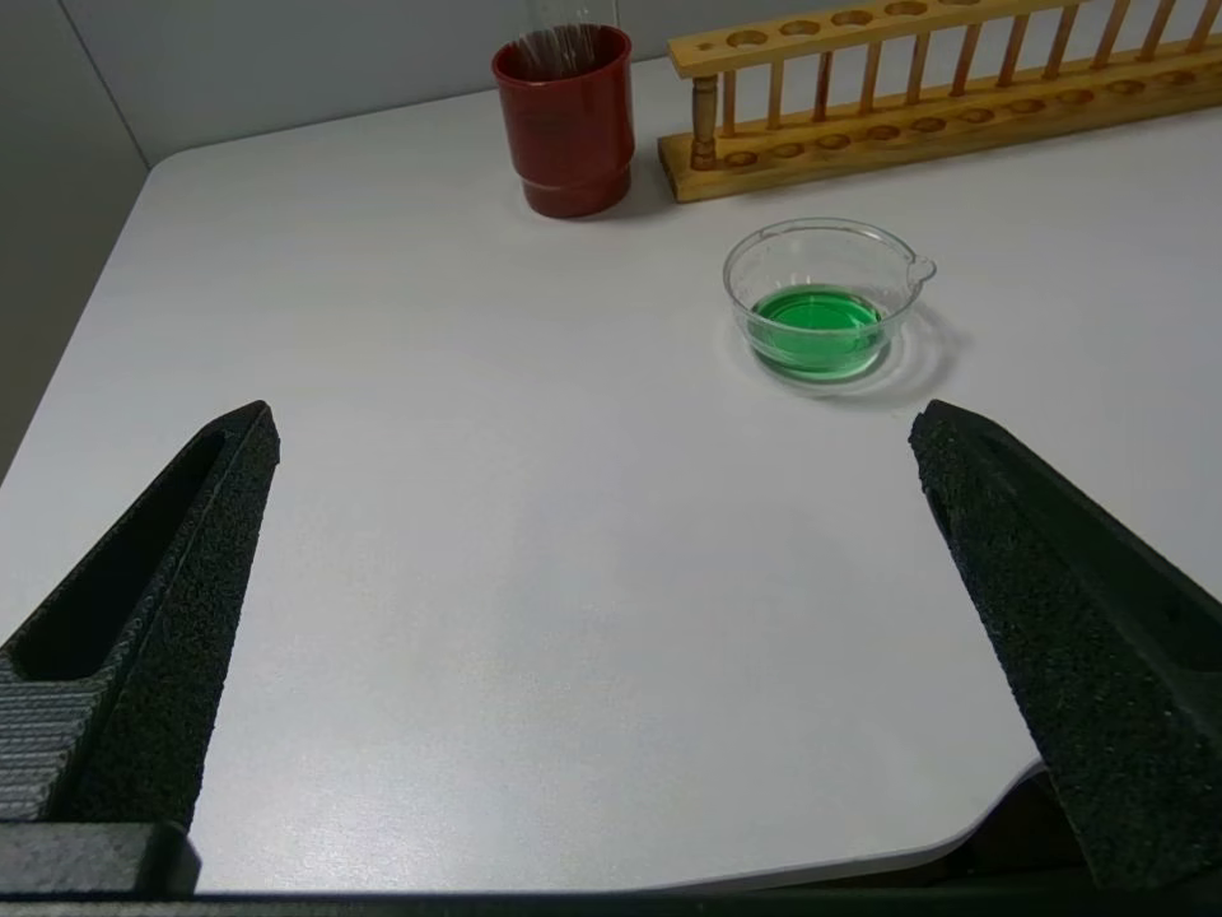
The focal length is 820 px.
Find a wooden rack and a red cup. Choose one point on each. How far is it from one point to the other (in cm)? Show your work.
Wooden rack: at (1165, 78), depth ~ 48.7 cm
Red cup: at (570, 138), depth ~ 47.5 cm
Difference in the image plane ~ 36.0 cm
Depth difference = 48.7 - 47.5 = 1.2 cm
Total distance = sqrt(difference in the image plane**2 + depth difference**2) = sqrt(36.0**2 + 1.2**2) = 36.0 cm
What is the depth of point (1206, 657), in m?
0.077
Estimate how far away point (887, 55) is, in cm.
58.5
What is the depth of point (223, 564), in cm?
10.2
